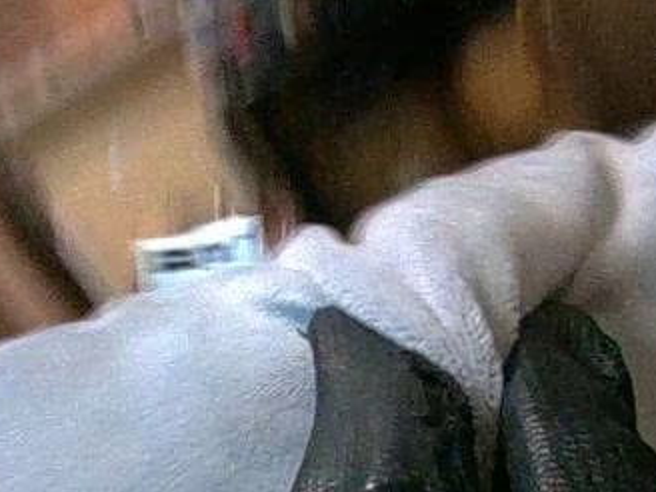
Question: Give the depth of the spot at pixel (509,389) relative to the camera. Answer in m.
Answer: 0.073

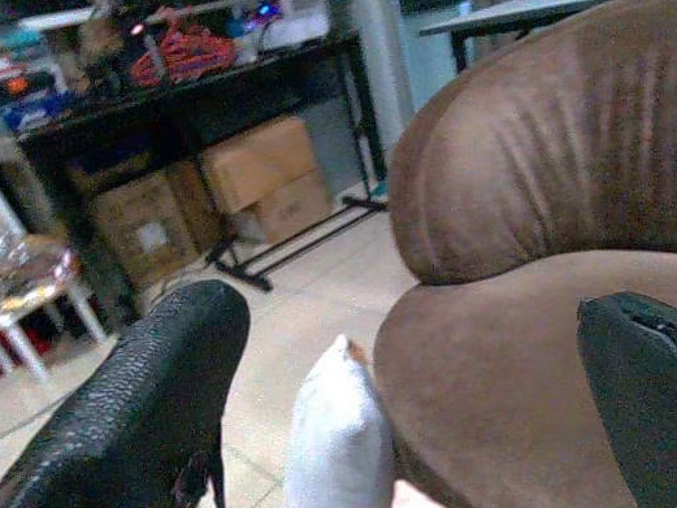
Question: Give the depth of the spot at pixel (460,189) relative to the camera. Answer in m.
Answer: 0.787

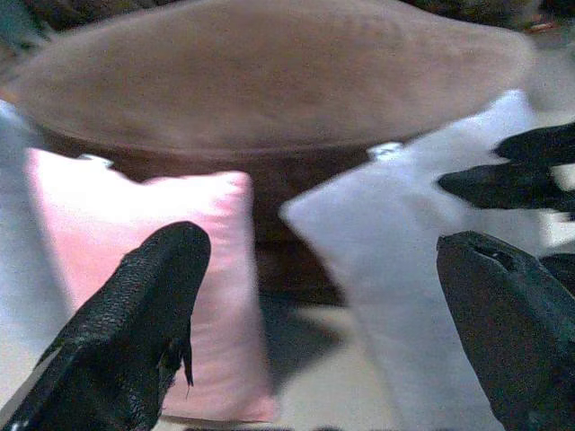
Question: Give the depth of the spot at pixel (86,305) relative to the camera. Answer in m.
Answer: 0.062

